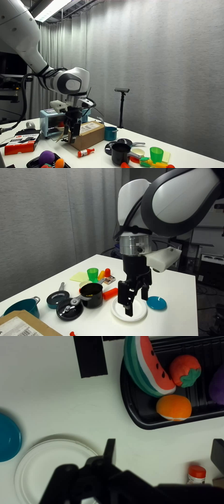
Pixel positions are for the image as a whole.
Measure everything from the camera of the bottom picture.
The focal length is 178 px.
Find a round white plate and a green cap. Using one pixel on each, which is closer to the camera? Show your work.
Round white plate: pixel (50, 457), depth ~ 34.9 cm
Green cap: pixel (190, 378), depth ~ 30.0 cm
Comparison: 30.0 < 34.9
Answer: green cap
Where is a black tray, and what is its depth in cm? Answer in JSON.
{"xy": [205, 416], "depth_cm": 33.5}
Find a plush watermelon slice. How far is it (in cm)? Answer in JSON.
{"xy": [144, 366], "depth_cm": 26.4}
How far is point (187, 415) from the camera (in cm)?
29.8
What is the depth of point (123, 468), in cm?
37.1
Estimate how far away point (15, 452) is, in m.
0.338
